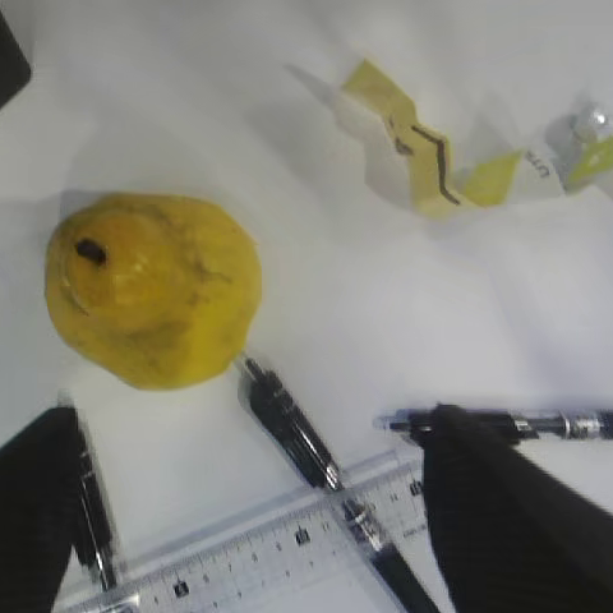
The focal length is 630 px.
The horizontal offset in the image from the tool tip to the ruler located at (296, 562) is 1.9 cm to the right.
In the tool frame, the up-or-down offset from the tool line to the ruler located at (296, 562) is 12.1 cm down.
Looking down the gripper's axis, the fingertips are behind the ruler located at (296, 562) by 9.5 cm.
